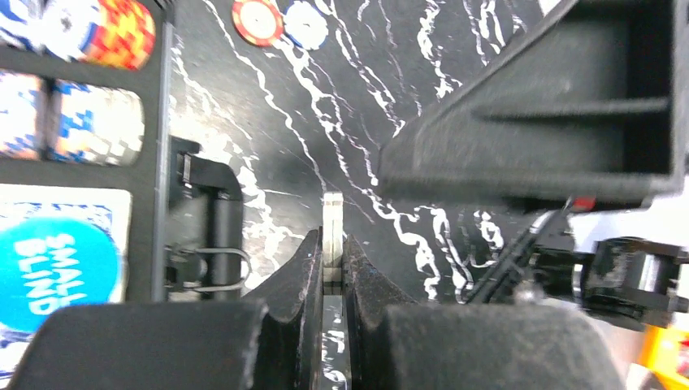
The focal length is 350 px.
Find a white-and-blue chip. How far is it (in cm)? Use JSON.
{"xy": [305, 23], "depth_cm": 29.6}
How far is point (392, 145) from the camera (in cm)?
11.4
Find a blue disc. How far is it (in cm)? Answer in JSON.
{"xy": [49, 269], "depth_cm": 14.8}
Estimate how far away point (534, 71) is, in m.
0.111
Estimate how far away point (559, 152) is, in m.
0.109
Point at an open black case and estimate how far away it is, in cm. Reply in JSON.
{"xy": [158, 122], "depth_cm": 19.1}
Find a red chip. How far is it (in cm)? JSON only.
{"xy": [257, 18], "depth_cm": 27.3}
